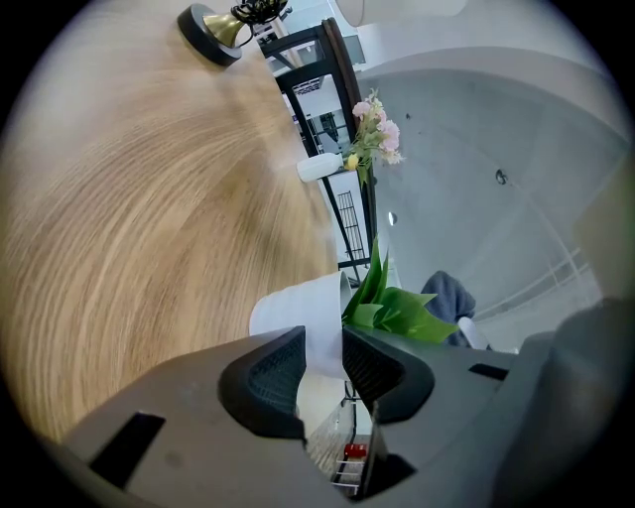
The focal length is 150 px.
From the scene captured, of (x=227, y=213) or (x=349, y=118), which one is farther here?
(x=349, y=118)

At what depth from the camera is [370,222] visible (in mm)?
954

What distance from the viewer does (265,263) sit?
0.184 m

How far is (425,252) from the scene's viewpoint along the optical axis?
15.277 feet

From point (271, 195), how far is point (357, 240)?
6469 millimetres

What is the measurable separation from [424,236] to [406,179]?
216.8cm

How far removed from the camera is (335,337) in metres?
0.099

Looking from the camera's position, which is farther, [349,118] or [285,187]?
[349,118]

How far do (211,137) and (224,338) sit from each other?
0.197 m

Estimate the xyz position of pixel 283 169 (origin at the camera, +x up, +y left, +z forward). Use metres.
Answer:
(0.178, 0.077, 0.287)

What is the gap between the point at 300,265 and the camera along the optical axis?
290 millimetres

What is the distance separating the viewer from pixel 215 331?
0.098m

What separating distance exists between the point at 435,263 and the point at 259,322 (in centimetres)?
565.9

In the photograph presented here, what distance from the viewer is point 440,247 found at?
388.2 centimetres

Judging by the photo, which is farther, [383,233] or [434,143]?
[383,233]

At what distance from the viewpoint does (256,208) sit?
0.184 metres

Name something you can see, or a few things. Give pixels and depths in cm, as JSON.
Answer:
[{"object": "pot", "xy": [296, 313], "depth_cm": 11.5}]

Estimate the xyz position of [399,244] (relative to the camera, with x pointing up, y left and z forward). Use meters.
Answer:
(0.369, -3.176, 5.607)
